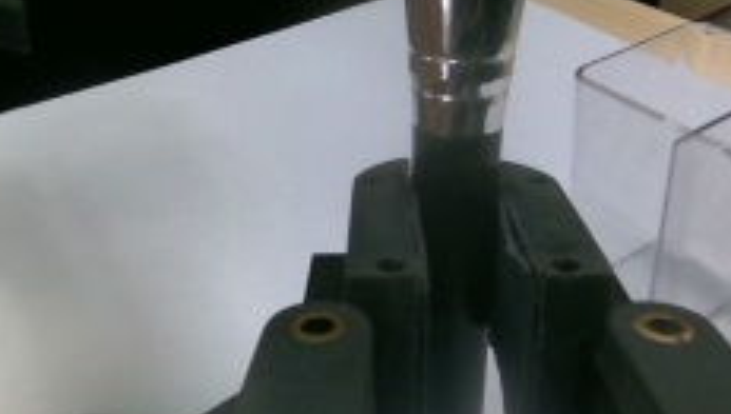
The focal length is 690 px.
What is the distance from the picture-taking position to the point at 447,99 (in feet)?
0.244

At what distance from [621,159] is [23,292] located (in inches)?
10.38

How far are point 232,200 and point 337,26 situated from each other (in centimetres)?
21.9

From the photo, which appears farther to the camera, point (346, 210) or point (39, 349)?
point (346, 210)

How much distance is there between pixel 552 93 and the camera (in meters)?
0.402

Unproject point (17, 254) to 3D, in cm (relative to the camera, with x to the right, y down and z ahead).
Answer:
(-17.0, 2.3, 34.1)

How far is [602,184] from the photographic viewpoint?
8.86 inches

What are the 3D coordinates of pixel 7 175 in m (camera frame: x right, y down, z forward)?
(-0.206, -0.019, 0.402)

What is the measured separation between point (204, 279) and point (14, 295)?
8.8 centimetres

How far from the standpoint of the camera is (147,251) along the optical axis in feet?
1.085

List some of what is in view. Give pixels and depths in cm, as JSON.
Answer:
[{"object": "brush", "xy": [457, 115], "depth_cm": 7.5}]

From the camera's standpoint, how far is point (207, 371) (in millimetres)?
268

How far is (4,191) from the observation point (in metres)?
0.388

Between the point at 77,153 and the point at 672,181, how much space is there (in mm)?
340

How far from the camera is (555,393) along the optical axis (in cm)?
7.7

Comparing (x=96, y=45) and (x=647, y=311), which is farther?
(x=96, y=45)

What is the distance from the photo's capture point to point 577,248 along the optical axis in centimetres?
7.7

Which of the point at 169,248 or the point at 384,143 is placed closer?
the point at 169,248
